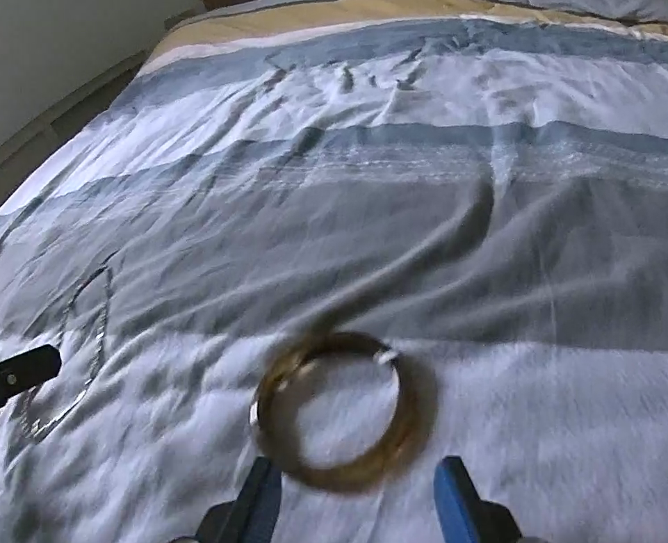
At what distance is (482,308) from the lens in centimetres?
20.5

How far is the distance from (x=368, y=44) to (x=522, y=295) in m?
0.70

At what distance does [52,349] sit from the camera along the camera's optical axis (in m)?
0.20

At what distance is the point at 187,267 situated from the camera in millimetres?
296

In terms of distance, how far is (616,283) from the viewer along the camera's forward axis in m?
0.19

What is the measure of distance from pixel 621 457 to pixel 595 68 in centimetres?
57.4

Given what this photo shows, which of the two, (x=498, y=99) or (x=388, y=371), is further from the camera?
(x=498, y=99)

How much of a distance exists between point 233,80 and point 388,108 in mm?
460

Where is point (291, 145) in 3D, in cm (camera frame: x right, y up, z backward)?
(-4.2, 12.6, -41.0)

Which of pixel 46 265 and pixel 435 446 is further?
pixel 46 265

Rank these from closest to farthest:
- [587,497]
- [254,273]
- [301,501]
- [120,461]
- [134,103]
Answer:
[587,497] < [301,501] < [120,461] < [254,273] < [134,103]

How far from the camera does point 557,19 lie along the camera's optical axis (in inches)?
32.14

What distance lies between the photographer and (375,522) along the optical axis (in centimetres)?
14.2

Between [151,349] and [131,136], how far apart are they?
0.58 meters

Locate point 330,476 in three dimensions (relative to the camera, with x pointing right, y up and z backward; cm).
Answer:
(-0.2, -8.3, -16.0)

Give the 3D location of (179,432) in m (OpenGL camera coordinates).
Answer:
(-0.079, -0.077, -0.193)

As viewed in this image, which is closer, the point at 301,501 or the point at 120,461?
the point at 301,501

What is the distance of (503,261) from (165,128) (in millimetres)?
590

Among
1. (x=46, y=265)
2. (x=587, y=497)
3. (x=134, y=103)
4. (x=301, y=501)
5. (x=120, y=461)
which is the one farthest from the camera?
(x=134, y=103)

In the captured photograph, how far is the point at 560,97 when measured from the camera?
0.40m

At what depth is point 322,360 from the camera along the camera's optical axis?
0.672 feet

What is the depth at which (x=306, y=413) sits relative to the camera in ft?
0.61

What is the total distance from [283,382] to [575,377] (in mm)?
137
